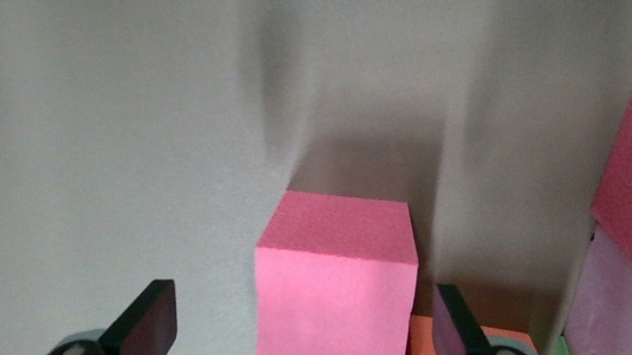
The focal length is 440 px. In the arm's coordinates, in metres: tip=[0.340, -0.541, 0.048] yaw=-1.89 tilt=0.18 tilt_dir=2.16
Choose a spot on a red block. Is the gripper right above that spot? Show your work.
Red block: pixel (334, 301)
Going straight down, the gripper lands at: (305, 306)
Gap right in the picture ≈ 0.012 m
Gap up in the picture ≈ 0.006 m
Picture right, in the arm's axes = (cos(yaw), sin(yaw)) = (cos(-1.89), sin(-1.89)) = (-0.314, -0.949)
Picture up, in the arm's axes = (-sin(yaw), cos(yaw)) = (0.949, -0.314)
Move = gap right · picture right + gap up · picture up = 0.012 · (-0.314, -0.949) + 0.006 · (0.949, -0.314) = (0.002, -0.013) m
New position = tip + move = (0.340, -0.541) + (0.002, -0.013) = (0.342, -0.554) m
Distance to move = √(0.002² + (-0.013)²) = 0.013 m
Lined up (within 0.02 m)? 0.013 < 0.02, so yes
